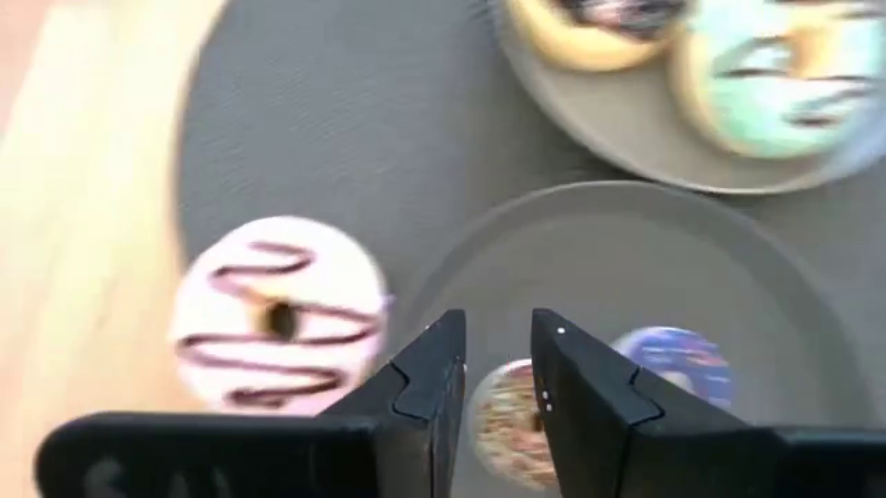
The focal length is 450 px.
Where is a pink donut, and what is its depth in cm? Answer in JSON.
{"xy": [287, 267], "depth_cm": 17.3}
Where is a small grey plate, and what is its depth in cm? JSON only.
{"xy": [629, 255], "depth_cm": 19.7}
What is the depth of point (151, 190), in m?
0.211
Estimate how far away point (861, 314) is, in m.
0.195
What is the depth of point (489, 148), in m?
0.210
